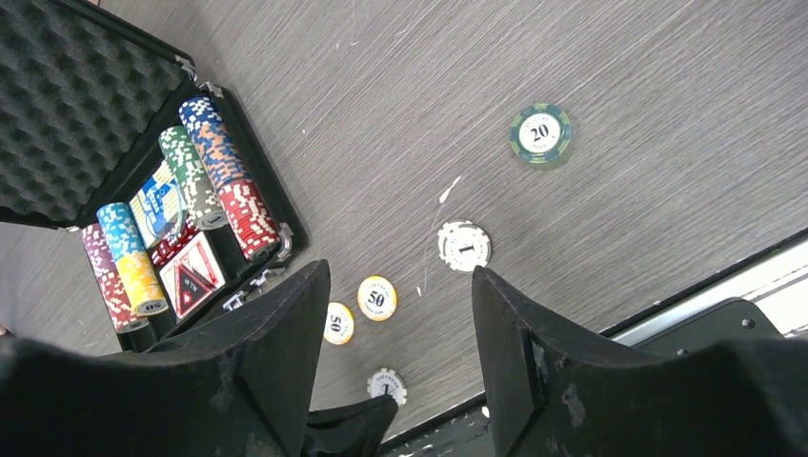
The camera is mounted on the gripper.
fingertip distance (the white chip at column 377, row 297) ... 22.5 cm
